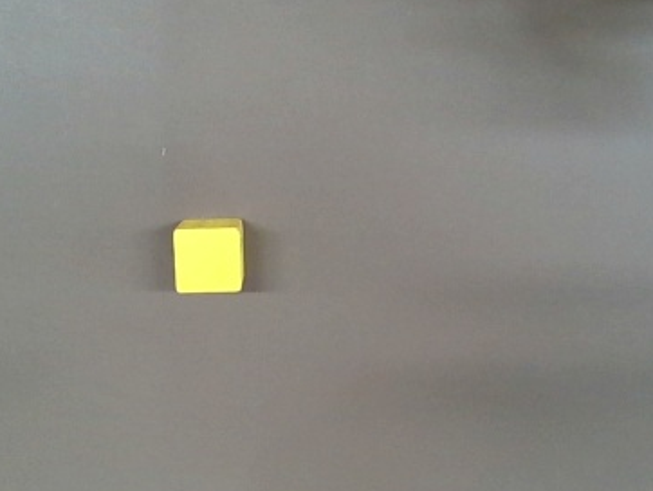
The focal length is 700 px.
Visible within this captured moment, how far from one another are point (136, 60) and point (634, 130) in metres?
0.395

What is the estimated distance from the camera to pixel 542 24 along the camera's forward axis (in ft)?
1.799

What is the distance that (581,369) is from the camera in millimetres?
602

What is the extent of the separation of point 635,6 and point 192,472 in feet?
1.719

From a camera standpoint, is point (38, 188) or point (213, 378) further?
point (213, 378)

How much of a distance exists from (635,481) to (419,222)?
0.311m

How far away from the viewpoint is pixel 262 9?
535mm

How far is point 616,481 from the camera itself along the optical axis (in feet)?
2.041

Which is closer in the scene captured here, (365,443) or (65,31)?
(65,31)

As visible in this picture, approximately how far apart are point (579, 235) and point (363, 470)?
0.892 feet

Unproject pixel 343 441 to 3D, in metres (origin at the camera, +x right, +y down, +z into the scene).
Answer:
(0.015, 0.171, 0.602)

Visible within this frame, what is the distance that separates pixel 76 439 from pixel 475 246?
0.376 m

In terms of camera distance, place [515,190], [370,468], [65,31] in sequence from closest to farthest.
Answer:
[65,31]
[515,190]
[370,468]

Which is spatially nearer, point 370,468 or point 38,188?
point 38,188

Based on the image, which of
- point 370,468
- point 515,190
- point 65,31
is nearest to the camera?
point 65,31

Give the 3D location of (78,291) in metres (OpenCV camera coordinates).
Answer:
(-0.204, 0.038, 0.565)

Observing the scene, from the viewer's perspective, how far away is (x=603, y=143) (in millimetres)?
568

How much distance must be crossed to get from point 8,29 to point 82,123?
87 millimetres

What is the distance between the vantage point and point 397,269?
577mm

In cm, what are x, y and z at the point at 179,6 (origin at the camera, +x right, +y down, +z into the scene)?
(-11.1, -18.0, 53.1)

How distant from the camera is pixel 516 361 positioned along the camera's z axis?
59.7 cm

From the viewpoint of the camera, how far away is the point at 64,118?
1.773ft

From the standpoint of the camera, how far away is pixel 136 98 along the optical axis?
0.541 meters
